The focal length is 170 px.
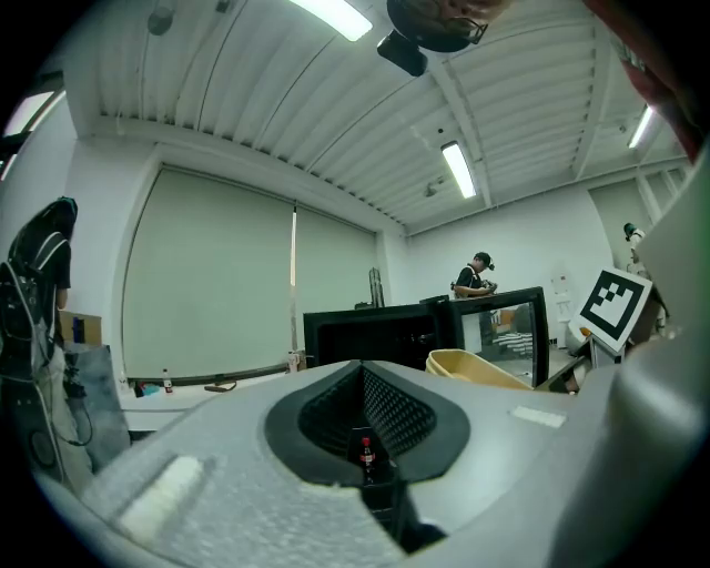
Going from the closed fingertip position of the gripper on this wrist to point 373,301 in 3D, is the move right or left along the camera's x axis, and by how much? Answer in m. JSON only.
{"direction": "right", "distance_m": 0.135}

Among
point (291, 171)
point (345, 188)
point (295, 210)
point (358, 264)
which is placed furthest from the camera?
point (358, 264)

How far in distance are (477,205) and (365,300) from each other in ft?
9.476

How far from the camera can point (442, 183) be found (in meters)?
2.360

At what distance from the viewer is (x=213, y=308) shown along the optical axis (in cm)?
132.6

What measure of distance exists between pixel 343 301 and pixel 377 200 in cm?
186.9

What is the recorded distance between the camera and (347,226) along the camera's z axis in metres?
2.865

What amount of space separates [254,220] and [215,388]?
5.926ft

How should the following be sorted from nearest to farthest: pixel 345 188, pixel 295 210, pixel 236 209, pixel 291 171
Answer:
1. pixel 236 209
2. pixel 291 171
3. pixel 295 210
4. pixel 345 188

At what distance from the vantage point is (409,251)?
393.0 cm

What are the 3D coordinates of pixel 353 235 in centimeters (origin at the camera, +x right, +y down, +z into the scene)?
(-7.2, -82.4, 293.5)

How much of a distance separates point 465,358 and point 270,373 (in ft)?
6.525

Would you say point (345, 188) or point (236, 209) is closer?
point (236, 209)

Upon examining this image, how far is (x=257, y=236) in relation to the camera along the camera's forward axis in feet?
5.720

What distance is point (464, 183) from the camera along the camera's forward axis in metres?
1.833

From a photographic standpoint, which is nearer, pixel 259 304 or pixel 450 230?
pixel 259 304

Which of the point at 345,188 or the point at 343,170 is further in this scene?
the point at 345,188

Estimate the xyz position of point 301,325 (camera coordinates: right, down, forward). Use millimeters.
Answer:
(-699, 548, 1999)

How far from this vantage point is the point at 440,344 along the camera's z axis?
0.415m

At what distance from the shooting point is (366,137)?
1.557 meters

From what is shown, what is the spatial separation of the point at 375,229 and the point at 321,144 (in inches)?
74.24

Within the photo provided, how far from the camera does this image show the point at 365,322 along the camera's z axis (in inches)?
16.70

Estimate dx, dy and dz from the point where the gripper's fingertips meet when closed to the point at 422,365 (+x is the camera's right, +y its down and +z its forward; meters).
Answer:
(0.191, 0.205, 0.358)

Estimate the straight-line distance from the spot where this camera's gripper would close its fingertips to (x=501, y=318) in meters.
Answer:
0.510

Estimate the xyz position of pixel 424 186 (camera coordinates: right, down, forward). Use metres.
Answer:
(1.106, -1.572, 2.457)

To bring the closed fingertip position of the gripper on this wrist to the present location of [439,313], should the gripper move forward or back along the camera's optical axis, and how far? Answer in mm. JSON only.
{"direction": "forward", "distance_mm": 312}

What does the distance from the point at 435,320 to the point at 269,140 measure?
90.91 inches
